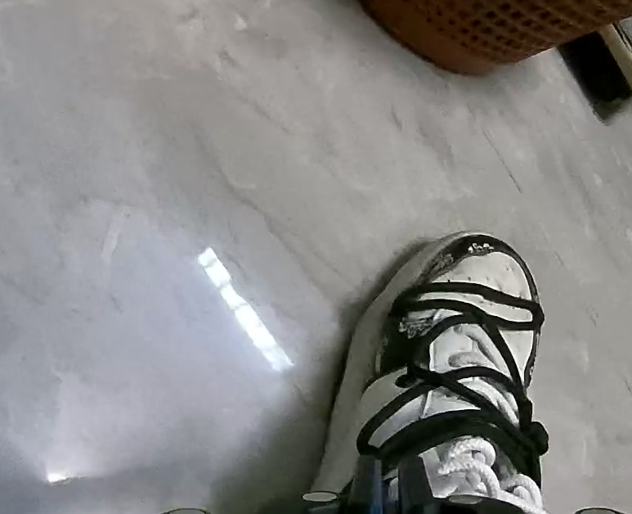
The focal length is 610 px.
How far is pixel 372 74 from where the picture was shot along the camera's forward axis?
37.6cm

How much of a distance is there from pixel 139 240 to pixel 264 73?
124mm

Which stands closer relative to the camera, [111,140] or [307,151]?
[111,140]

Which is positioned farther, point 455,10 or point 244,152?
point 455,10

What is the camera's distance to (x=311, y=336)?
29.4 cm

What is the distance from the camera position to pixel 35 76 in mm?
254

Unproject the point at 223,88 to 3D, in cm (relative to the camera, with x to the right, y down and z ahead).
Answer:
(-4.9, -8.8, 31.0)

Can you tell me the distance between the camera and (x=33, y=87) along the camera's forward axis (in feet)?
0.828

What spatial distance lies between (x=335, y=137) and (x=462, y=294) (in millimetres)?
121

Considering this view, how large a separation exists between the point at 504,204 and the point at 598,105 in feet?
0.778

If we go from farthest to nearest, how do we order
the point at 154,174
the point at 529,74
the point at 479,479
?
1. the point at 529,74
2. the point at 154,174
3. the point at 479,479

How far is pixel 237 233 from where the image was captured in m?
0.290

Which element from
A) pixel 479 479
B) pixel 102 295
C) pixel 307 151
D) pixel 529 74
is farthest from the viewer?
pixel 529 74

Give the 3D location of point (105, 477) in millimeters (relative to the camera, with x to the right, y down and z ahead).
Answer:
(-86, 85, 222)

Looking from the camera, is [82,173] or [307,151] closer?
[82,173]

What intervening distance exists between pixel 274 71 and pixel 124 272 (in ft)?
0.479

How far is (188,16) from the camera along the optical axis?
0.311 m

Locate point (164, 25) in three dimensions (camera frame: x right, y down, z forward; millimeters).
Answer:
(-82, -123, 301)

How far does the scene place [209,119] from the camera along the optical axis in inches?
11.80

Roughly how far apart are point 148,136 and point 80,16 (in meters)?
0.076

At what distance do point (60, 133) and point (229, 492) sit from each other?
17.4 centimetres

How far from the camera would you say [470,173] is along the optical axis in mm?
399

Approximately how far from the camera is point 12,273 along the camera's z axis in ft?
0.741
